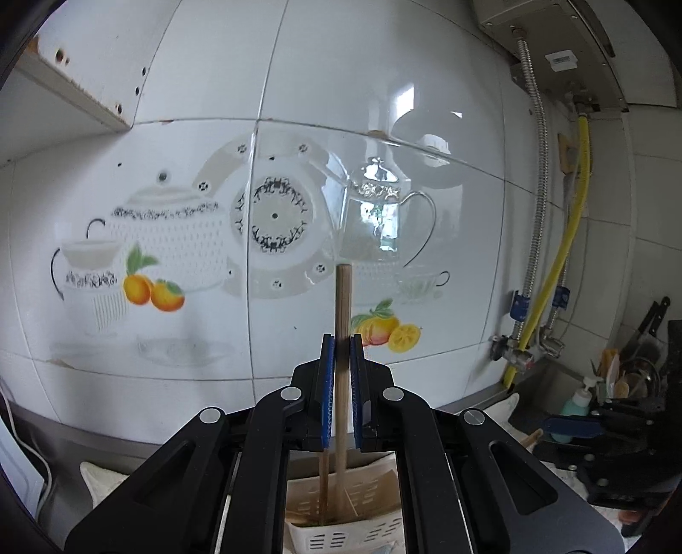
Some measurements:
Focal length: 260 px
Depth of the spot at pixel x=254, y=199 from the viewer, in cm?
21.0 cm
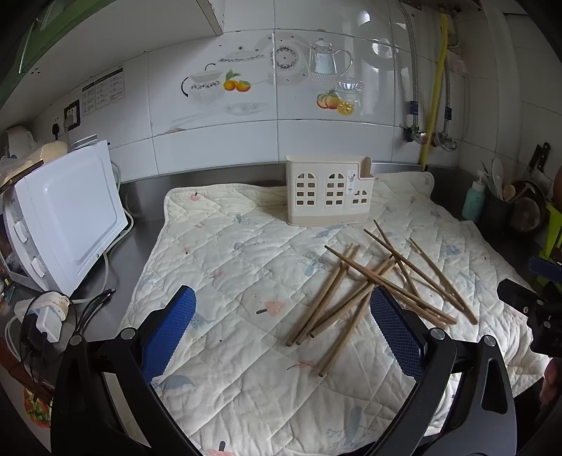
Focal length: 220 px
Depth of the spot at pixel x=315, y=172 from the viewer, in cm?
41.4 cm
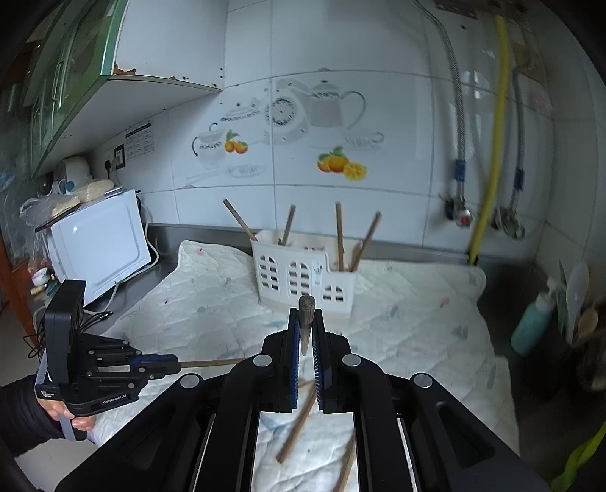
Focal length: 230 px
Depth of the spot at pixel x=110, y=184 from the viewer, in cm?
58.5 cm
